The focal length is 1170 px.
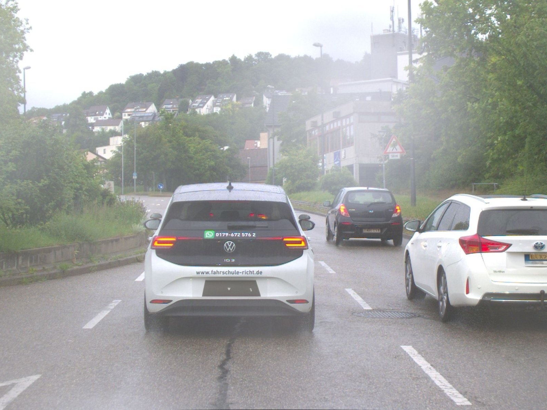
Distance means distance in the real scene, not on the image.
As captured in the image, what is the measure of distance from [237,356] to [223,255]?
0.98m

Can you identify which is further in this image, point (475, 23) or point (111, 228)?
point (475, 23)

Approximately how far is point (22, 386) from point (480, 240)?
553cm

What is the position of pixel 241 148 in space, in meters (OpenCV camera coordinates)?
(-0.31, -0.54, 11.29)

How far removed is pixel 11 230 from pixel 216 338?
8.51 meters

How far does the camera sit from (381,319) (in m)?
13.5

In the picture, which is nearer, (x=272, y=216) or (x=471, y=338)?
(x=272, y=216)

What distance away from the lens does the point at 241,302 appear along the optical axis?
1119 centimetres

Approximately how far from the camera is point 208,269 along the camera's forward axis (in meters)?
11.2

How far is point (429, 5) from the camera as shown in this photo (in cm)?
3690

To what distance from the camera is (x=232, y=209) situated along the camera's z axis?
11.3 metres

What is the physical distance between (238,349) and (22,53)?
6528 cm

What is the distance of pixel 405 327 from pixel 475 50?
26.0 metres

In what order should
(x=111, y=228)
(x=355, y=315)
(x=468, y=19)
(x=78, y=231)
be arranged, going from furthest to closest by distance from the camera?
(x=468, y=19) → (x=111, y=228) → (x=78, y=231) → (x=355, y=315)

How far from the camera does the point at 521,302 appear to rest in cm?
1207

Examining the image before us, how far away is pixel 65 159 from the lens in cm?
2155

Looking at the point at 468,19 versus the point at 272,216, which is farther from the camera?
the point at 468,19

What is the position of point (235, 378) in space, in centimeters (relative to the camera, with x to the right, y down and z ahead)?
(-30, 136, 930)

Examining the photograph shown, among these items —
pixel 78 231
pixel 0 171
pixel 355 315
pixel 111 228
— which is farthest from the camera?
pixel 111 228

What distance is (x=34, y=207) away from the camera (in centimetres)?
1803

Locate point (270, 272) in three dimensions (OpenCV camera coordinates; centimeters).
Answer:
(-3, 64, 1119)

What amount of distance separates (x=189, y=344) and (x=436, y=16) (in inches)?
1083

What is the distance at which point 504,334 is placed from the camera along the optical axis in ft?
40.0
